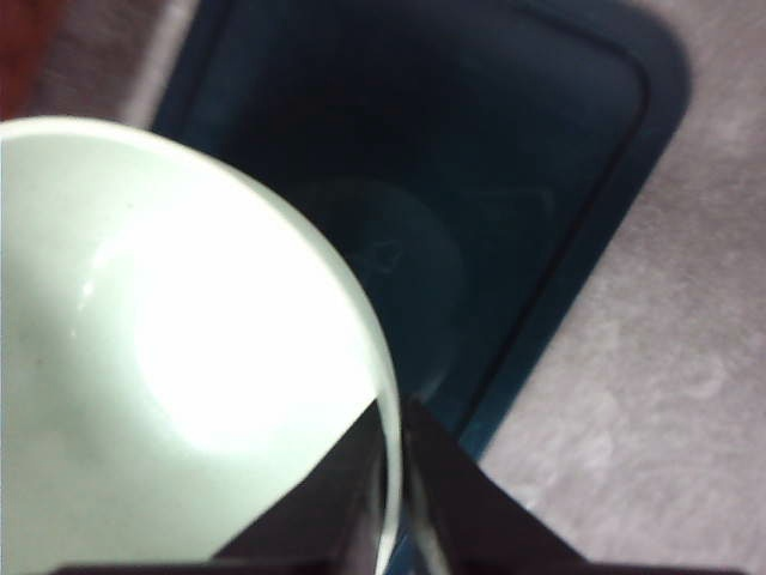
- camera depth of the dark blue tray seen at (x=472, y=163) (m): 0.176
